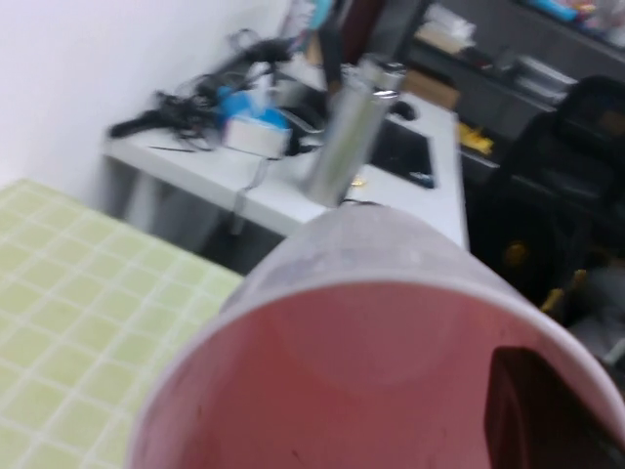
(1) Find how much deeper point (449,31) is than point (359,134) in this image.
Solution: 1.58 m.
(2) So how far is point (533,150) from the metal bottle at (352,128)?
Solution: 1.10 m.
(3) Q: distance between point (585,91) and point (449,31)?
Solution: 0.87 m.
(4) The metal bottle at (352,128) and point (582,135): which is further from the camera?
Solution: Point (582,135).
(5) how far is it point (582,135) to point (541,357)
Solution: 1.79 m.
(6) Range to point (541,357)?
Solution: 0.11 m.
(7) How far is point (527,23) to point (359,134)?
Solution: 1.90 m.
(8) Point (585,91) and point (527,23): which of them is farther from the lens?
Solution: Point (527,23).
